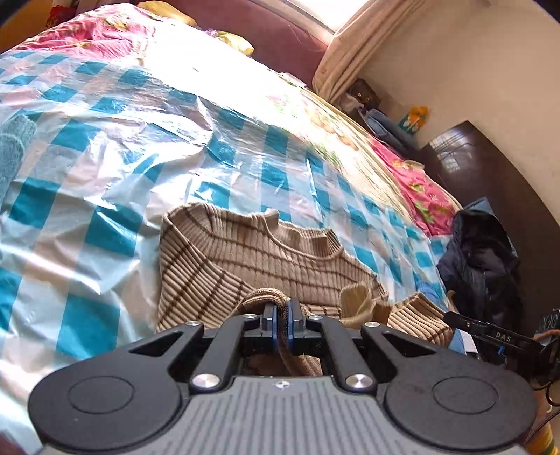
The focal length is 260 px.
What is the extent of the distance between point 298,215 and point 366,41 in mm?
2040

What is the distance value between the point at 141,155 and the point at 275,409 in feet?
1.149

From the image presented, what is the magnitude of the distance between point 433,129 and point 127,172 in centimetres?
201.7

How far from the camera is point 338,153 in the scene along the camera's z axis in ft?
2.641

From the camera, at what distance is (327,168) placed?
62.4cm

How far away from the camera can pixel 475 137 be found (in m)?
1.214

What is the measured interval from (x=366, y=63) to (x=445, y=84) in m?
0.715

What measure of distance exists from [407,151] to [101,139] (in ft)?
5.811

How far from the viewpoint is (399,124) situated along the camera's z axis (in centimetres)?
180.6

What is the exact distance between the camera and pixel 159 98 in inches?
15.25

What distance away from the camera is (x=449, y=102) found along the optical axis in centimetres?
143.8

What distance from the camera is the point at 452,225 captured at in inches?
34.73

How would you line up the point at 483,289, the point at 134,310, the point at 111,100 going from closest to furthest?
the point at 134,310 → the point at 111,100 → the point at 483,289

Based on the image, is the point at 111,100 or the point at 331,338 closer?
the point at 331,338

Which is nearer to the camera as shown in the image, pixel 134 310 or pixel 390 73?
pixel 134 310

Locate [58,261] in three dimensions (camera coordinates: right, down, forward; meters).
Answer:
(-0.213, 0.018, 0.180)

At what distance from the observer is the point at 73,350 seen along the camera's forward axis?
0.153m

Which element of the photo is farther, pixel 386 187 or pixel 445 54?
pixel 445 54

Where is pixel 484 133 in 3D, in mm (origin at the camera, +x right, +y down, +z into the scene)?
(1316, -709, 1193)

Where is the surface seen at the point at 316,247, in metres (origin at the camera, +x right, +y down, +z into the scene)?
(0.054, 0.007, 0.411)

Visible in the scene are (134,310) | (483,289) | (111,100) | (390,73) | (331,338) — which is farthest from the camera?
(390,73)

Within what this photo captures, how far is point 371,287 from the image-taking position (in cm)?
44.6

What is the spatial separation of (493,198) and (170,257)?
1457 mm
